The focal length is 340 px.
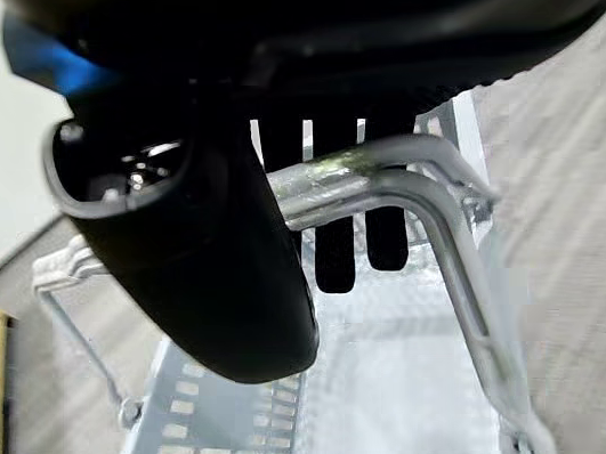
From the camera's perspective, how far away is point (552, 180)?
2.697ft

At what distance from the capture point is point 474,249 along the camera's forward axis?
0.327 feet

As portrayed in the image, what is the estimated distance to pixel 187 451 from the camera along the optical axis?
10.19 inches

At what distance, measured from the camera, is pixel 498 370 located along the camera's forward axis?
0.119m

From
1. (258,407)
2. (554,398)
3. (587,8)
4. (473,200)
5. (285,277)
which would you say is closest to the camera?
(587,8)

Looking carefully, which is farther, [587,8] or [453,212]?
[453,212]

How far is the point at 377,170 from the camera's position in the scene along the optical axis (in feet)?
0.270

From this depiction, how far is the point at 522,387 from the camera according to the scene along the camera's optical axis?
0.128m

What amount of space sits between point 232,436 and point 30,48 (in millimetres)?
319

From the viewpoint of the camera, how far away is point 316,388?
1.199ft

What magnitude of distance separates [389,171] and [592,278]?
2.504 feet

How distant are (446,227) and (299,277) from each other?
4.2cm

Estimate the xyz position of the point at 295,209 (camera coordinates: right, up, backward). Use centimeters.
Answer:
(-0.2, 0.4, -8.5)

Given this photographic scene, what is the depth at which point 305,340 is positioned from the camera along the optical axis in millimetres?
84

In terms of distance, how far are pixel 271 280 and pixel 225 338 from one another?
1.6 centimetres

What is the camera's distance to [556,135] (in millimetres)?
912

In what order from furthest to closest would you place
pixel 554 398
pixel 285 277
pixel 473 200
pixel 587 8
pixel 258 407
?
pixel 554 398 → pixel 258 407 → pixel 473 200 → pixel 285 277 → pixel 587 8

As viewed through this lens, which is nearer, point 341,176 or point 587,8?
point 587,8

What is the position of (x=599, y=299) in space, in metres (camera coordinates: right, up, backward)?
(0.528, -0.129, -0.603)

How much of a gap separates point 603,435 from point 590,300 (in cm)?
22.4

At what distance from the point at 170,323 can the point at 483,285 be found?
3.55 inches

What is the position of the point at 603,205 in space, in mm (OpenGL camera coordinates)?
(634, 45, -715)

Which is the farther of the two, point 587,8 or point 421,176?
point 421,176
